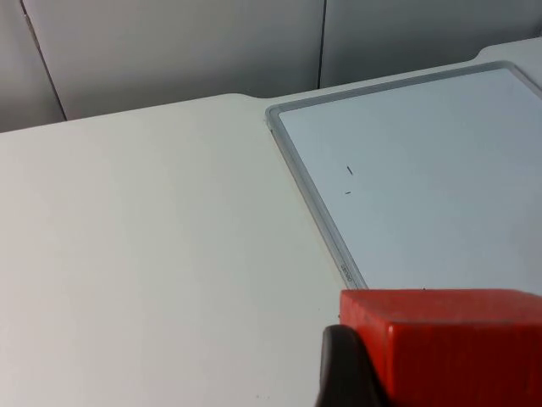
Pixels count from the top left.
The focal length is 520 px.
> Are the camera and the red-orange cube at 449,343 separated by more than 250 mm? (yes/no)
no
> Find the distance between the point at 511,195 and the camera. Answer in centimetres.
62.5
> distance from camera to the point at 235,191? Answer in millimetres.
642
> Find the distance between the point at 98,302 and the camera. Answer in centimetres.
53.7
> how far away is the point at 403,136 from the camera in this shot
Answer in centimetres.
70.1
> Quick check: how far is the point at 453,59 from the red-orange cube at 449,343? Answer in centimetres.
90.8
